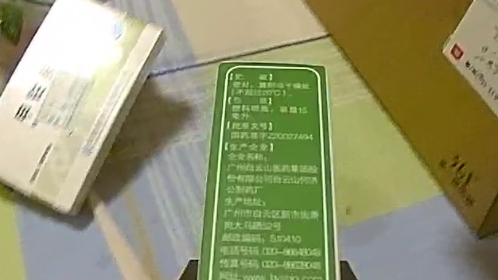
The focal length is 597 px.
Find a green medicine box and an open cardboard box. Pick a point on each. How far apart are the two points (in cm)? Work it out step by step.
Green medicine box: pixel (271, 213), depth ≈ 12.3 cm
Open cardboard box: pixel (389, 9), depth ≈ 36.2 cm
Gap in the image plane ≈ 11.9 cm
Depth gap = 36.2 - 12.3 = 23.9 cm
Total distance = √(gap in the image plane² + depth gap²) = √(11.9² + 23.9²) = 26.7 cm
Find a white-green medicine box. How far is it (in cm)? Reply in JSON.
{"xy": [75, 109], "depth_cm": 32.0}
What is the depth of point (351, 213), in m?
0.34
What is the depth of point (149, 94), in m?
0.41
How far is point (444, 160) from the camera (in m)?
0.34
